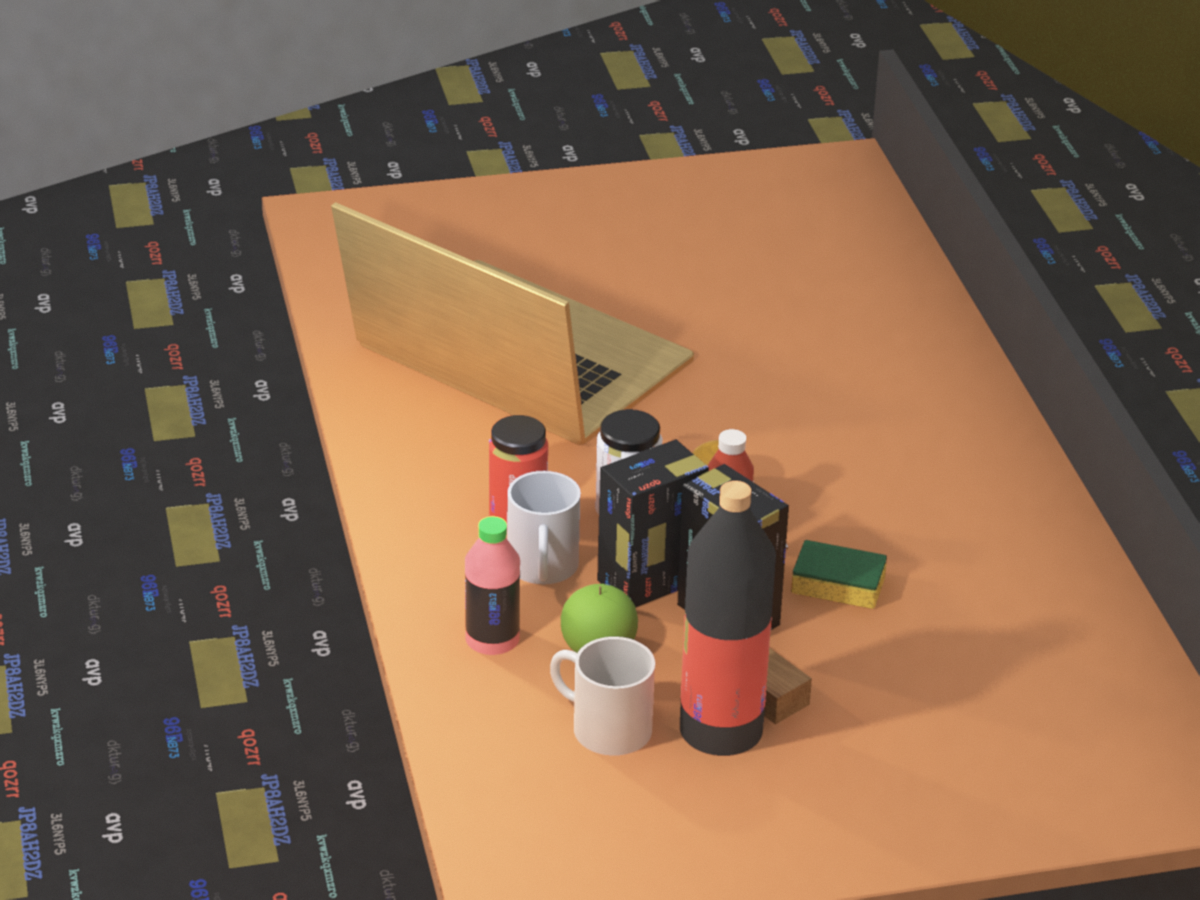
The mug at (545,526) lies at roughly 3.18 meters from the camera.
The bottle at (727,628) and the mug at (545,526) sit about 0.34 meters from each other.
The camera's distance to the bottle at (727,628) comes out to 2.91 meters.
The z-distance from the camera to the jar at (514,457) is 3.25 meters.
